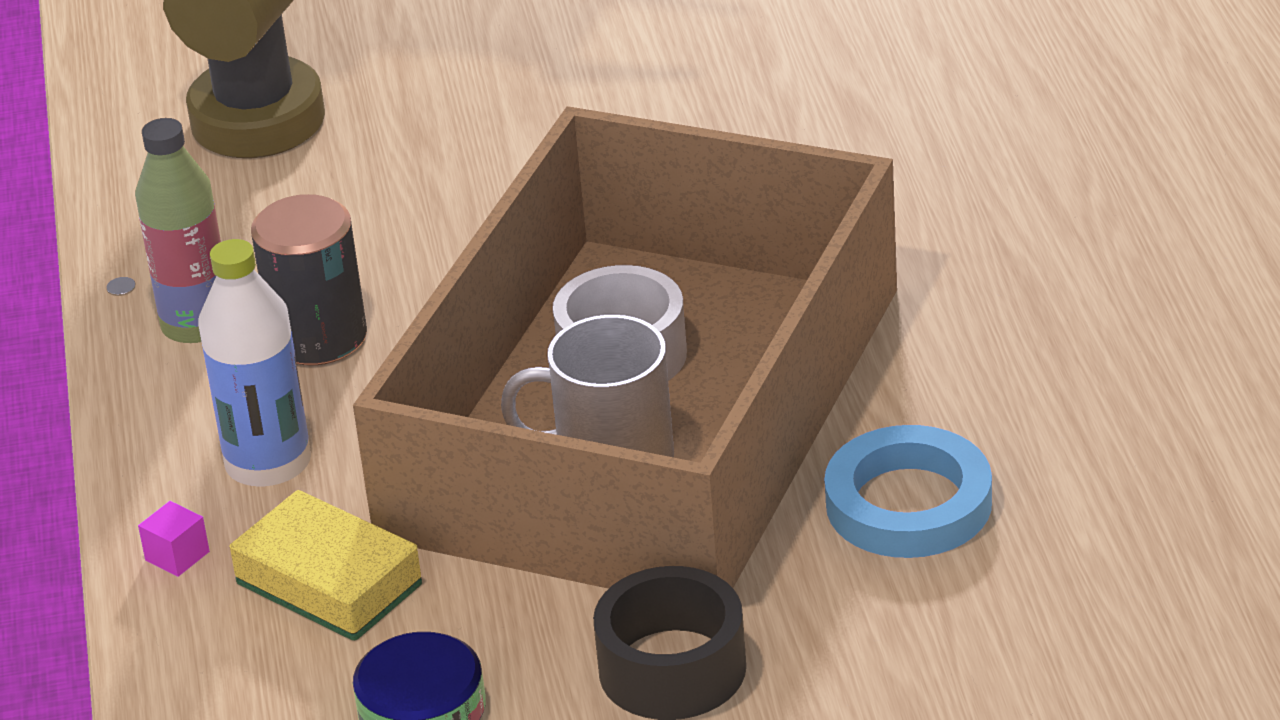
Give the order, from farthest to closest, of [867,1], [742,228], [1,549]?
[1,549]
[867,1]
[742,228]

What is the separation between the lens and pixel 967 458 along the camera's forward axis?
2.46 m

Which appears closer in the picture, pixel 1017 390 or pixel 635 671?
pixel 635 671

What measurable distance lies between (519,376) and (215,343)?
8.38 inches

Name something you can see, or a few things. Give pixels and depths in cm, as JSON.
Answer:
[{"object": "bottle", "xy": [252, 372], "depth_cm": 246.5}]

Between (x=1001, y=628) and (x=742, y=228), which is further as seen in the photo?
(x=742, y=228)

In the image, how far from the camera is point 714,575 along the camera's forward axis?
234.3 centimetres

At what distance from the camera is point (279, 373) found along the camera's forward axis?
2.48 metres

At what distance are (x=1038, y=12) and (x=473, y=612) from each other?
2.778 ft

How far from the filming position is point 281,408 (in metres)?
2.49

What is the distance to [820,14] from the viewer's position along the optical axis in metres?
2.98

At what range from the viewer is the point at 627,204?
106.11 inches

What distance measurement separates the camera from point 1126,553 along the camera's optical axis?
2404mm

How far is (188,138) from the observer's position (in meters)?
2.89

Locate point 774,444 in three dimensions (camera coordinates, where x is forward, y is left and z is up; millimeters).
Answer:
(2435, -93, -58)

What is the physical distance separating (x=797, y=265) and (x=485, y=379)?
26.0cm

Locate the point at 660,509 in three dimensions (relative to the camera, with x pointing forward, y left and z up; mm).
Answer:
(2349, -14, -100)

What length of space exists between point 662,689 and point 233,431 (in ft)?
1.33
